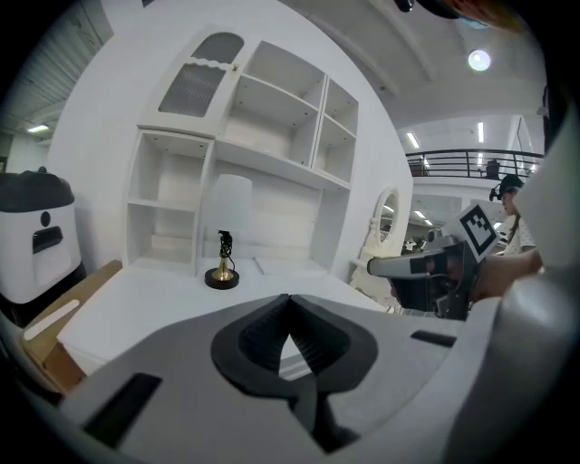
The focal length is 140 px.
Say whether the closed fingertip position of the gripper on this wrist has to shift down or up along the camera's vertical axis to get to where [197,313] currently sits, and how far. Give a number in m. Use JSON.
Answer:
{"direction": "down", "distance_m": 0.163}

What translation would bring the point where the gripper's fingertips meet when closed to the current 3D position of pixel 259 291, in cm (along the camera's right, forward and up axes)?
(-12.2, 36.7, -16.8)

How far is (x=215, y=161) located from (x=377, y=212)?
58.55 inches

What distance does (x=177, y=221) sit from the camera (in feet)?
1.905

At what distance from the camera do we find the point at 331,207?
0.848 m

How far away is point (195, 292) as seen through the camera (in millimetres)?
365

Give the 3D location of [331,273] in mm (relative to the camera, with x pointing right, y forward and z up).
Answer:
(249, 799, -255)

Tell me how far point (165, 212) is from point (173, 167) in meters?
0.231

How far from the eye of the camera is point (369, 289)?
43.61 inches

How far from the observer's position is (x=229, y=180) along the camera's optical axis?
38.5 centimetres

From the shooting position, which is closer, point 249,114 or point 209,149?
point 209,149

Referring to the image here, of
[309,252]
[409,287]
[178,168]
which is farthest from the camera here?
[309,252]

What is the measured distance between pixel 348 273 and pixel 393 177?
1.385 m

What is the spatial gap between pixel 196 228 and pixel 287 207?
21.56 inches

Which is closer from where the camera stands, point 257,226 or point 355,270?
point 257,226

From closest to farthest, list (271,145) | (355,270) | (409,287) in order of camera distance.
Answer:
1. (409,287)
2. (271,145)
3. (355,270)

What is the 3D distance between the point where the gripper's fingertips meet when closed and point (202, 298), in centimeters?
39.5

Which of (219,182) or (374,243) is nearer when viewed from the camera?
(219,182)

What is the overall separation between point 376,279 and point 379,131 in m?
1.575

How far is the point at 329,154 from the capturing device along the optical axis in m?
0.875

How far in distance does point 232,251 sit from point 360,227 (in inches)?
44.43

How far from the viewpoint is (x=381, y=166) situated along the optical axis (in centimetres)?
127.8

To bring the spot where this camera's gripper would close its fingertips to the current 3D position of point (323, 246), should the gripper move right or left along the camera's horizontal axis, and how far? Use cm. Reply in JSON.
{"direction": "right", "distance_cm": 20.9}

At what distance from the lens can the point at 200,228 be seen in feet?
1.640

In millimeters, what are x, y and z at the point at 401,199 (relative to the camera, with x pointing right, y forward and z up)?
(1637, 1681, 473)

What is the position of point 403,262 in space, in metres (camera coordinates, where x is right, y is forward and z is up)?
(0.150, 0.149, -0.041)

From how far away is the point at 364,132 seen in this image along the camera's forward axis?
1047mm
